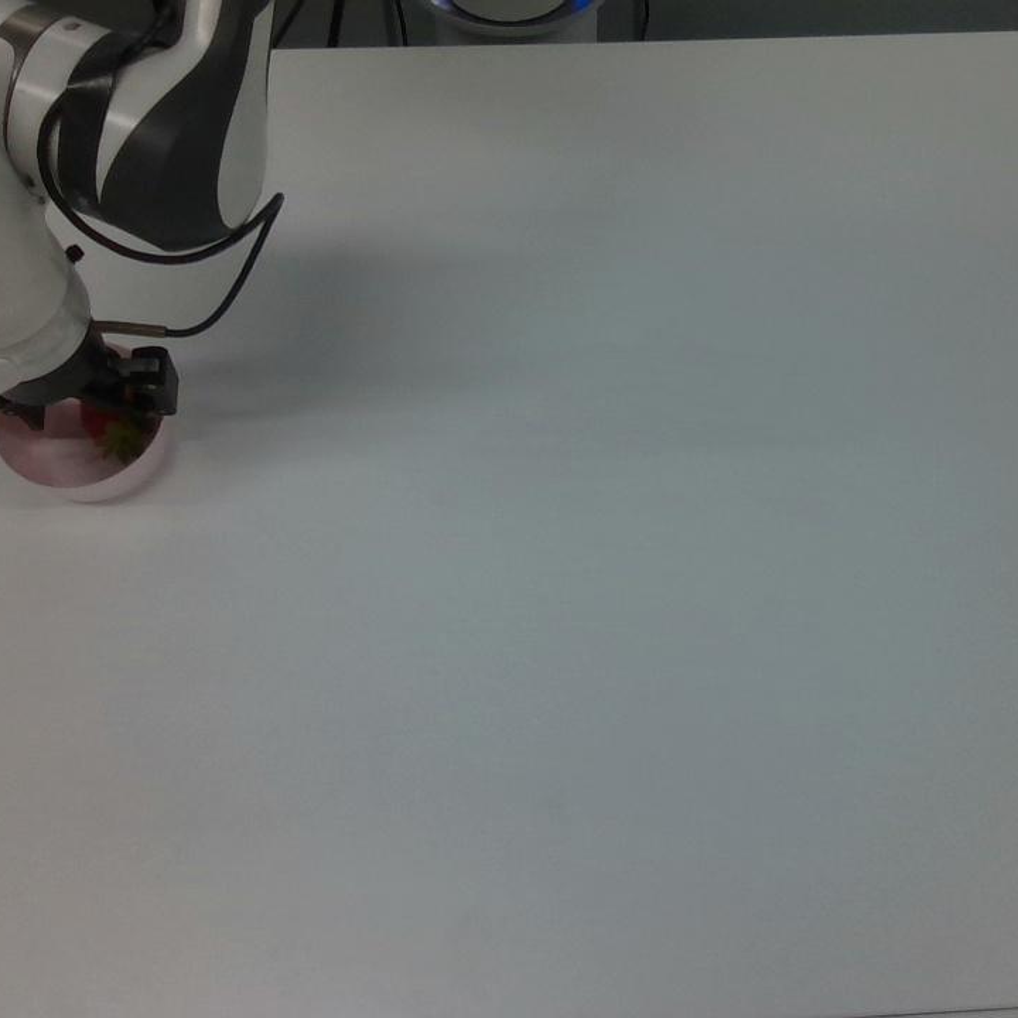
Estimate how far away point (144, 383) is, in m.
0.820
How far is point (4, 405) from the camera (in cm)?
85.1
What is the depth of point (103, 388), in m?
0.827
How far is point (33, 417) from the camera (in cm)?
88.7
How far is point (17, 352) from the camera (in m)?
0.699
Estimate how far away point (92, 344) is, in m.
0.776
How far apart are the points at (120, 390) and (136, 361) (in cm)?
4.0
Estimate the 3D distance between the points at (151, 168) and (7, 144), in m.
0.078
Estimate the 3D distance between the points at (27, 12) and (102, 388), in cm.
25.5
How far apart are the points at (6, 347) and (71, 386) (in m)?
0.088
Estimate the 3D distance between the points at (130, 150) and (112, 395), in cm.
26.2
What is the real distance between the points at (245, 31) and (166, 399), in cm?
28.8
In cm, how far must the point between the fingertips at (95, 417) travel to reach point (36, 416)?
3.9
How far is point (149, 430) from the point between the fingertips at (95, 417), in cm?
4.2
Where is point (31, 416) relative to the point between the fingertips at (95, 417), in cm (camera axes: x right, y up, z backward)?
-3.2, -0.1, 3.0
